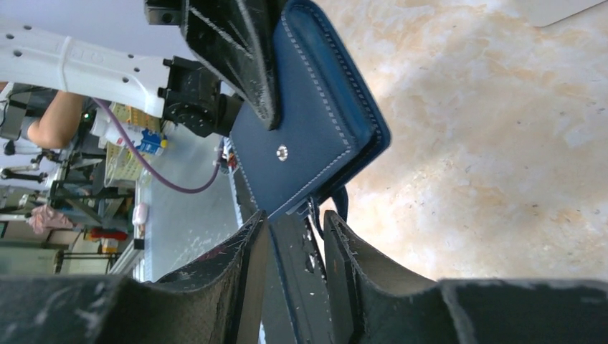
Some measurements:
Looking at this photo, is the surface at (515, 93) farther from the camera than the surface at (264, 228)? Answer yes or no.
Yes.

Tell me the distance from the viewpoint to the card holder at (308, 136). Tell me briefly.
Close to 0.139 m.

What's the length of the vector from the surface at (161, 233) to the card holder at (308, 136)? Tell me briefly.
Looks like 0.676 m.

What depth does the camera see the surface at (20, 196) at? Tell me briefly.
Looks like 2.717 m.

